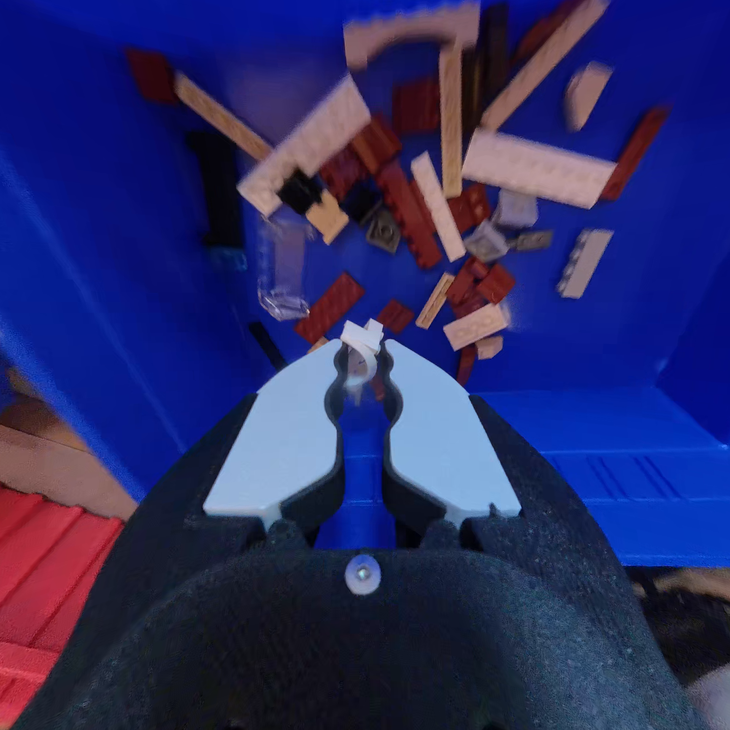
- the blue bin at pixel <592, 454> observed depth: 0.168 m.
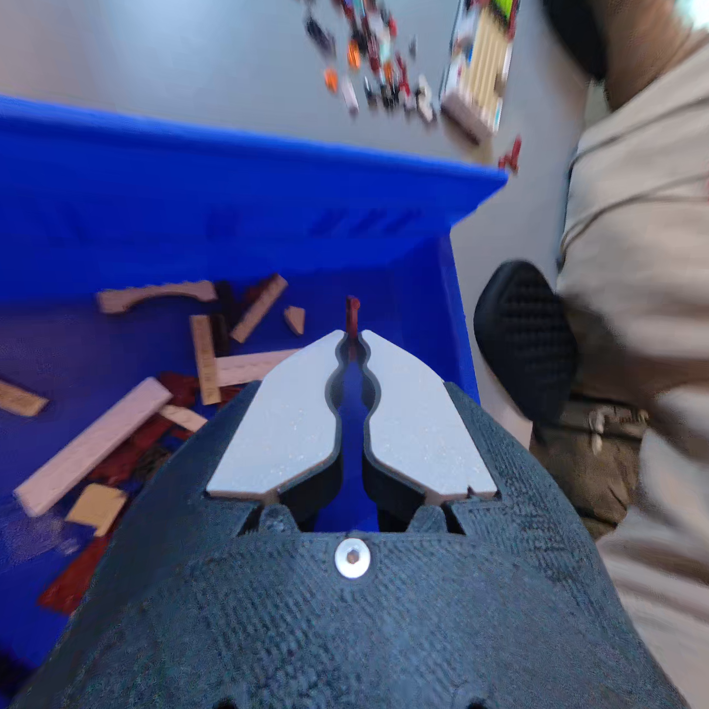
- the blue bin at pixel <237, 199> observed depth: 0.104 m.
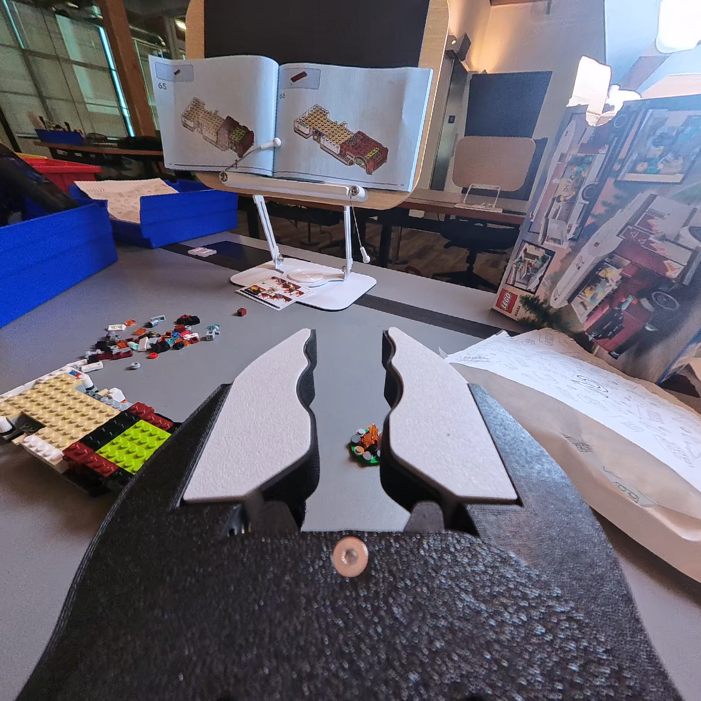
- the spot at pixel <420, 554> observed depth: 0.050 m.
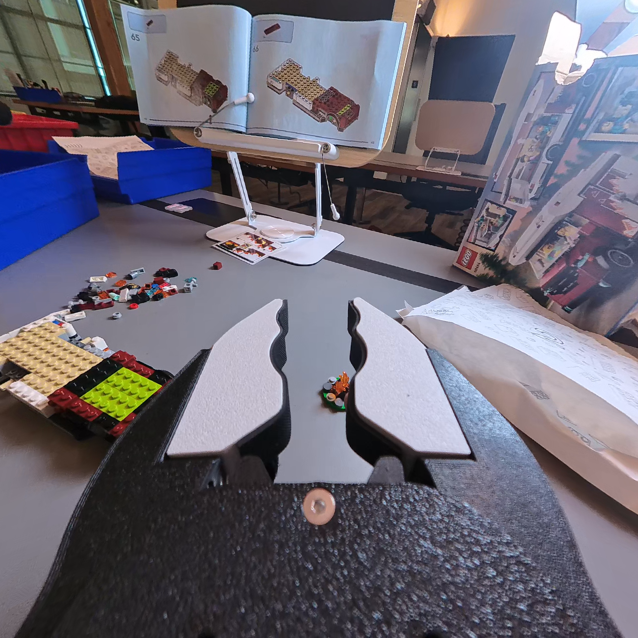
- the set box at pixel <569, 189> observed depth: 0.313 m.
